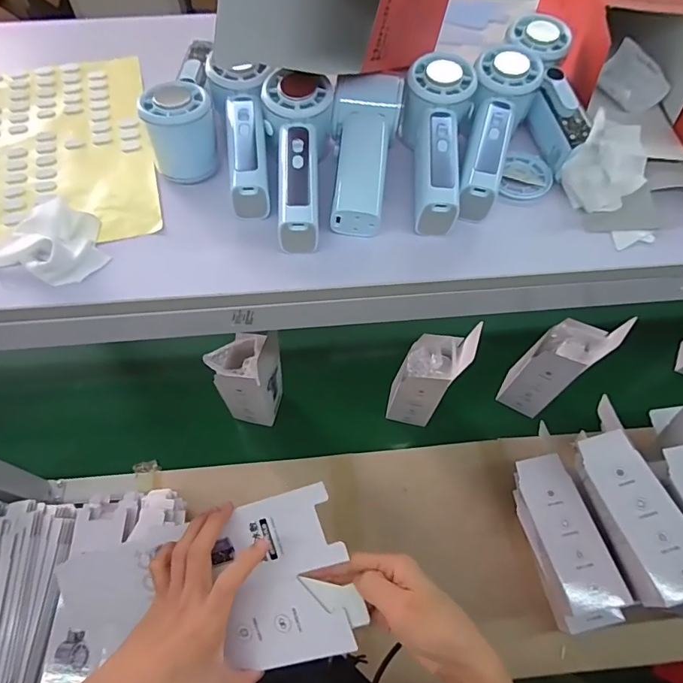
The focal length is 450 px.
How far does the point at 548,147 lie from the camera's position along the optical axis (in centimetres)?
42.6

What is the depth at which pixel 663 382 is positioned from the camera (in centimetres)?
89.2

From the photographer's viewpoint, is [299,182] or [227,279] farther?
[227,279]

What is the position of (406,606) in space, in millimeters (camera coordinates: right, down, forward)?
(48, 199, 325)

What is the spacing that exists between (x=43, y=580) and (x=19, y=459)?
0.319 metres

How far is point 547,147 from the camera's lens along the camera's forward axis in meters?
0.427

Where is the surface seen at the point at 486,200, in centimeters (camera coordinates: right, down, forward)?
(11.4, -11.0, 37.7)

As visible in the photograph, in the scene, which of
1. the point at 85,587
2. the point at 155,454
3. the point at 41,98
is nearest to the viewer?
the point at 41,98

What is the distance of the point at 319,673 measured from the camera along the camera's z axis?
1.502 feet

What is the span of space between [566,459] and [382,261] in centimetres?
47.0

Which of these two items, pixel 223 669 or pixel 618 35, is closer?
pixel 223 669

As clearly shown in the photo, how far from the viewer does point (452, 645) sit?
0.320m

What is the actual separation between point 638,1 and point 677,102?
0.093 metres

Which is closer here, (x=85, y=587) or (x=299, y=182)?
(x=299, y=182)

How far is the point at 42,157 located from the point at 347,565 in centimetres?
45.4

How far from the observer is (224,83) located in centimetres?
39.1

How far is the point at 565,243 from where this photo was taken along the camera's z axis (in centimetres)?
40.1

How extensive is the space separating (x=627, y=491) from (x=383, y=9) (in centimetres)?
55.6

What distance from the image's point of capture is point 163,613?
0.339m

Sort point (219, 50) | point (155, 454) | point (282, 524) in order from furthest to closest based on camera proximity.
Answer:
point (155, 454) > point (282, 524) > point (219, 50)

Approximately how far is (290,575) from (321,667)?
17.7 centimetres

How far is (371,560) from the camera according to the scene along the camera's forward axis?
0.360 metres

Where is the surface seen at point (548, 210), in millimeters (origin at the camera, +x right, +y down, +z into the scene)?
(179, -113, 415)
